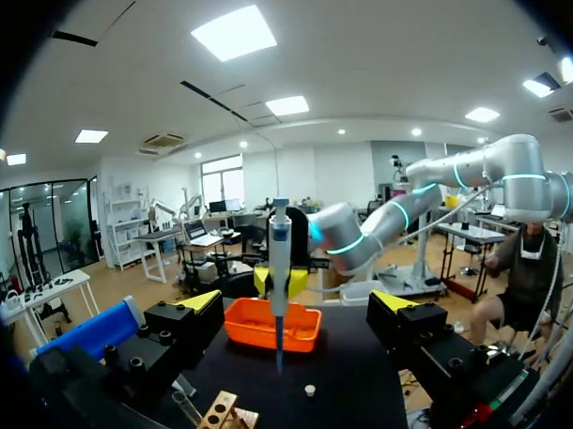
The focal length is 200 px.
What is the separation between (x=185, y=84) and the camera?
1.753 metres

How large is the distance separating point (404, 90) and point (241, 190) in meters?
4.870

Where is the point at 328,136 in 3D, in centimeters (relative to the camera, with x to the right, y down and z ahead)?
(100.0, -190.3, 452.3)

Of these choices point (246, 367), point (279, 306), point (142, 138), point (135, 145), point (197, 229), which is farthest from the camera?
point (135, 145)

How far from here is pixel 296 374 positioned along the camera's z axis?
385 millimetres

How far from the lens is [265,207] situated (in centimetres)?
475.4

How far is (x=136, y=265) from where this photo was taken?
3414mm

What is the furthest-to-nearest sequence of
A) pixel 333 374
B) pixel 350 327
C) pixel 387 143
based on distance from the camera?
1. pixel 387 143
2. pixel 350 327
3. pixel 333 374

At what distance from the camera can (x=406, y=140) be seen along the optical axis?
14.945 ft

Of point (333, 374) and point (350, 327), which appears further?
point (350, 327)

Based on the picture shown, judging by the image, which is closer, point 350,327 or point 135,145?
point 350,327

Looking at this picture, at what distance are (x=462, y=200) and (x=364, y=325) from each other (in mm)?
3973

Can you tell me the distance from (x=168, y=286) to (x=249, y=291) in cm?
194.3

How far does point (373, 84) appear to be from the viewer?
2125mm

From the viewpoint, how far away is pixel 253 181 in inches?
224.20

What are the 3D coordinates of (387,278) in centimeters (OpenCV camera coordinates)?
(122.9, 77.6, 212.5)

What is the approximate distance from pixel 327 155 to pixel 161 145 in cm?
416.8

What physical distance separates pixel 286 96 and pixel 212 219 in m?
4.018

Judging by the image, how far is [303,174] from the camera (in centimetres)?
525.4

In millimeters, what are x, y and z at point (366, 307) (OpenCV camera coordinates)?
(304, 354, 657)

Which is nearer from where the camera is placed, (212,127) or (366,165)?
(212,127)

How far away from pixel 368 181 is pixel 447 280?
3.648m

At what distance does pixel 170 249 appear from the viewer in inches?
174.17
